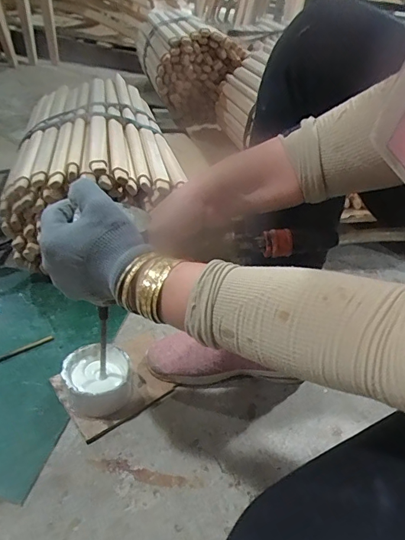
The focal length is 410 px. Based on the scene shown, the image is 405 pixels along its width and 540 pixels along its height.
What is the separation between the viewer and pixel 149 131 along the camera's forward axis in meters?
0.787

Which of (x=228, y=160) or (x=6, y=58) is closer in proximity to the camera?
(x=228, y=160)

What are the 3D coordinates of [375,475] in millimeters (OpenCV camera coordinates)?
(101, 121, 239)

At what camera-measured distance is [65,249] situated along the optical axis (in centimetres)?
32.8

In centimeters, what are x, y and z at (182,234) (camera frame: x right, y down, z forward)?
(-1.8, -3.3, 37.5)

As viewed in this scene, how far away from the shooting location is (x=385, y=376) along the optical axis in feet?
0.686

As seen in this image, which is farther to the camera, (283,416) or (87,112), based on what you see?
(87,112)

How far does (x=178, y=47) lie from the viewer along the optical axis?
3.299ft

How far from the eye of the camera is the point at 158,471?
482 mm

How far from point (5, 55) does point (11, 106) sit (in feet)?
3.185

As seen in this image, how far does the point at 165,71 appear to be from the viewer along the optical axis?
100.2cm

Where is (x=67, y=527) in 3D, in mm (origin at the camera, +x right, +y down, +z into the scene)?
(-142, 271, 428)

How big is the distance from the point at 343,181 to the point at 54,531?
450mm

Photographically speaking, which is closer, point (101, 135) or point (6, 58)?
point (101, 135)

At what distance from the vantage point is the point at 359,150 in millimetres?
324

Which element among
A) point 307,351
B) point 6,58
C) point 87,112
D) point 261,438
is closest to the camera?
point 307,351

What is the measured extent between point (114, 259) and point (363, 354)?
0.198m

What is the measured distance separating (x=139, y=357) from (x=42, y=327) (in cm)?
16.8

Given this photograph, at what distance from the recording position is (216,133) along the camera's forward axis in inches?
41.35

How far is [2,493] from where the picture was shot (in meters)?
0.451

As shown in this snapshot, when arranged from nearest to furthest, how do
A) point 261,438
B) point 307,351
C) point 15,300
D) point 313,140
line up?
point 307,351, point 313,140, point 261,438, point 15,300

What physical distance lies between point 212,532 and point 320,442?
0.179 metres

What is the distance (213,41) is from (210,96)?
136mm
